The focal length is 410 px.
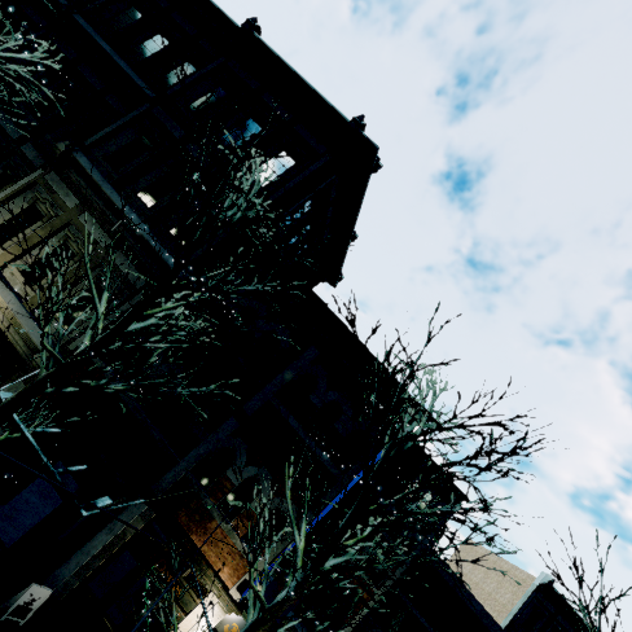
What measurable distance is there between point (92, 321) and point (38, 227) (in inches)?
231

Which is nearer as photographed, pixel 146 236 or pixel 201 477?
pixel 201 477

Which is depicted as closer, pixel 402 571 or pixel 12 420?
pixel 12 420

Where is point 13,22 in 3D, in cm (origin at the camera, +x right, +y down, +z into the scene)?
(-1038, -1009, 1396)

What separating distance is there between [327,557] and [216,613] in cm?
425

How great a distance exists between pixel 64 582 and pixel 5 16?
1774cm

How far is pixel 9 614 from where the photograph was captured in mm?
8752

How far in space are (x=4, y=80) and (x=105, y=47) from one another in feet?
11.3

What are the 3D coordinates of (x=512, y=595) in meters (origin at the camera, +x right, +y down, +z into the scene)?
(14.34, 20.35, 30.83)

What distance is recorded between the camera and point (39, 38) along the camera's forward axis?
13.7 meters

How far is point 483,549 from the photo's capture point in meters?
38.3

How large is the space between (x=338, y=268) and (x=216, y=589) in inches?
581

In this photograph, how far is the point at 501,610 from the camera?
3038 centimetres

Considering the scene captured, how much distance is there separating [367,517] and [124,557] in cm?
1143

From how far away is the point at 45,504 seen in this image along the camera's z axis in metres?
12.6

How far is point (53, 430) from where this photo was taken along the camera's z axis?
28.7ft

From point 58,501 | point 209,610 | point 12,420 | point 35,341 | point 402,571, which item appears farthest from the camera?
point 402,571

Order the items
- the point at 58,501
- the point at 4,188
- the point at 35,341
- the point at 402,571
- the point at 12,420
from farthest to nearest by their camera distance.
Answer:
the point at 402,571 > the point at 58,501 > the point at 4,188 > the point at 35,341 > the point at 12,420

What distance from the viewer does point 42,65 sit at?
1364cm

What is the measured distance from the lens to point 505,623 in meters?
27.7

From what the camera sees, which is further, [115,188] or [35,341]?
[115,188]

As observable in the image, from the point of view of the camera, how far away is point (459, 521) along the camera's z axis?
6074mm

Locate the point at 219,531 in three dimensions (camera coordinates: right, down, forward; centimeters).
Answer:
(-233, 519, 1013)
